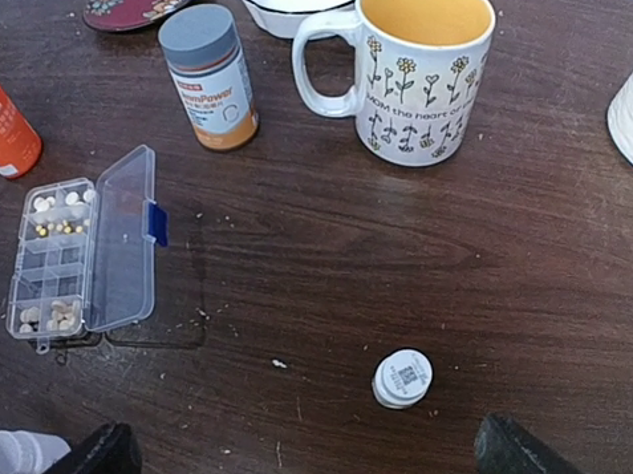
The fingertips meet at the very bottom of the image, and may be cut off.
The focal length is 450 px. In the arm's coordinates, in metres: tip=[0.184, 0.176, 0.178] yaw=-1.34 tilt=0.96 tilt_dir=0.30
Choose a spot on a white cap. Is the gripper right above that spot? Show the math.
White cap: pixel (404, 376)
Going straight down, the gripper lands at: (336, 454)
Error right in the picture ≈ 0.038 m
Error up in the picture ≈ 0.037 m
Picture right, in the arm's axes = (cos(yaw), sin(yaw)) = (cos(-1.34), sin(-1.34)) = (0.229, -0.973)
Picture up, in the arm's axes = (-sin(yaw), cos(yaw)) = (0.973, 0.229)
Move = error right × picture right + error up × picture up = 0.038 × (0.229, -0.973) + 0.037 × (0.973, 0.229) = (0.045, -0.029) m
Goal = tip + move = (0.184, 0.176) + (0.045, -0.029) = (0.229, 0.147) m
Distance to move = √(0.045² + (-0.029)²) = 0.054 m
Lined up (within 0.02 m)? 0.054 ≥ 0.02, so no
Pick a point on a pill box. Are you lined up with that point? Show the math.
Pill box: pixel (90, 234)
Going straight down, the gripper lands at: (336, 454)
Error right in the picture ≈ -0.173 m
Error up in the picture ≈ 0.147 m
Picture right, in the arm's axes = (cos(yaw), sin(yaw)) = (cos(-1.34), sin(-1.34)) = (0.229, -0.973)
Picture up, in the arm's axes = (-sin(yaw), cos(yaw)) = (0.973, 0.229)
Move = error right × picture right + error up × picture up = -0.173 × (0.229, -0.973) + 0.147 × (0.973, 0.229) = (0.103, 0.202) m
Goal = tip + move = (0.184, 0.176) + (0.103, 0.202) = (0.287, 0.378) m
Distance to move = √(0.103² + 0.202²) = 0.227 m
Lined up (within 0.02 m)? 0.227 ≥ 0.02, so no
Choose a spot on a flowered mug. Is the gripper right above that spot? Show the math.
Flowered mug: pixel (418, 28)
Going straight down, the gripper lands at: (336, 454)
Error right in the picture ≈ 0.077 m
Error up in the picture ≈ 0.260 m
Picture right, in the arm's axes = (cos(yaw), sin(yaw)) = (cos(-1.34), sin(-1.34)) = (0.229, -0.973)
Picture up, in the arm's axes = (-sin(yaw), cos(yaw)) = (0.973, 0.229)
Move = error right × picture right + error up × picture up = 0.077 × (0.229, -0.973) + 0.260 × (0.973, 0.229) = (0.271, -0.015) m
Goal = tip + move = (0.184, 0.176) + (0.271, -0.015) = (0.455, 0.161) m
Distance to move = √(0.271² + (-0.015)²) = 0.271 m
Lined up (within 0.02 m)? 0.271 ≥ 0.02, so no
